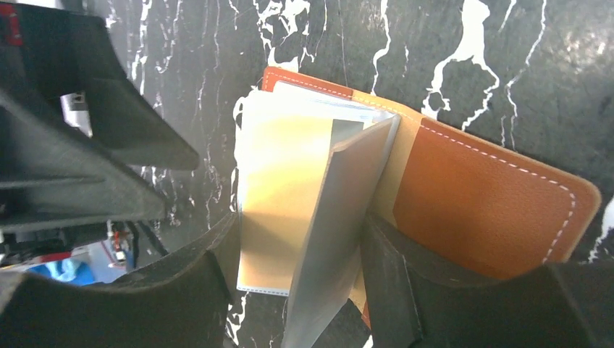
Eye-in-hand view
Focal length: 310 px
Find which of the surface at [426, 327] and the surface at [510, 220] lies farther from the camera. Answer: surface at [510, 220]
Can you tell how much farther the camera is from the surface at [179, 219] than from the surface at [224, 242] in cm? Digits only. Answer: 22.5
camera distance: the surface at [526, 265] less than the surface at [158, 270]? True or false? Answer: False
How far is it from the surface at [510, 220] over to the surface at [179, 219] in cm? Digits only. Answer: 30.2
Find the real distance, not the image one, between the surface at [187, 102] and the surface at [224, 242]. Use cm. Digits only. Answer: 20.6
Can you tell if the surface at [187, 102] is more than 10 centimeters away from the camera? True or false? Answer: True
